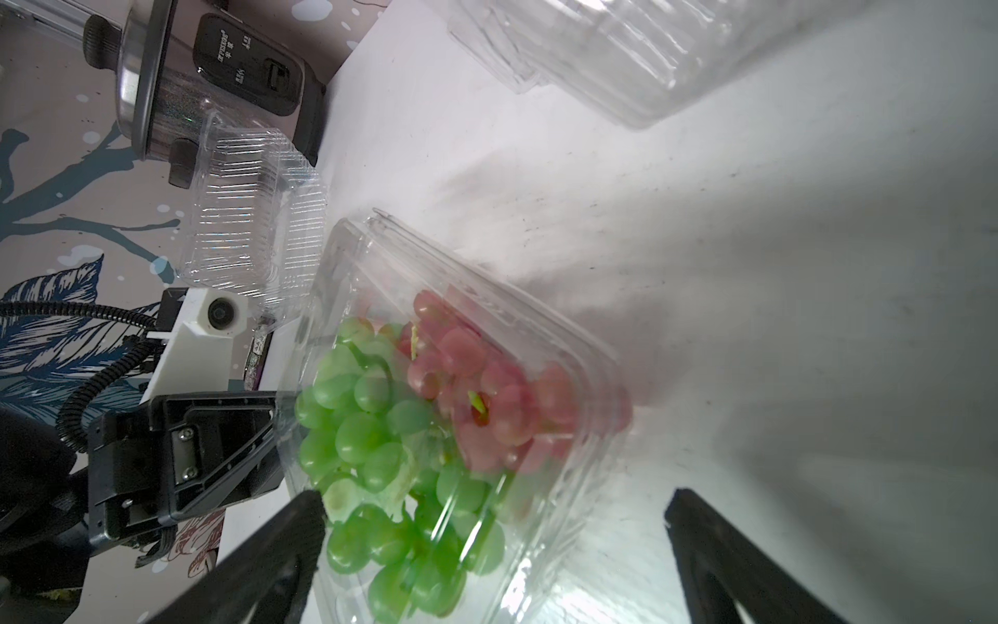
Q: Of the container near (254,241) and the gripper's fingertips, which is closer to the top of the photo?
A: the container near (254,241)
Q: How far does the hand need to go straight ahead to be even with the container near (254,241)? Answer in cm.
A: ~26.1 cm
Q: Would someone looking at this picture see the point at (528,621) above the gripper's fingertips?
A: no
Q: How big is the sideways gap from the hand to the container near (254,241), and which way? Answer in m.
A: 0.234 m to the left
